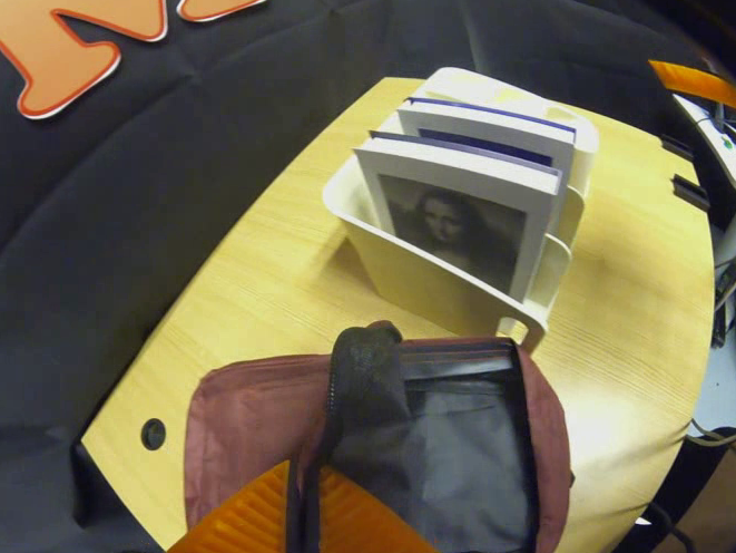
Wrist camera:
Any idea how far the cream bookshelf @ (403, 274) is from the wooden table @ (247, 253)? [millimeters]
about 312 mm
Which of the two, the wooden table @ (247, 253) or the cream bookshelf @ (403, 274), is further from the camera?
the wooden table
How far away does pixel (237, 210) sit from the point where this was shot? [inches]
about 22.9 in
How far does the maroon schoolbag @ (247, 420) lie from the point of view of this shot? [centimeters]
about 32.7 cm
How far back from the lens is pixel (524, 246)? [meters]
about 0.265 m
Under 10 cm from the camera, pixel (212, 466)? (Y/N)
N
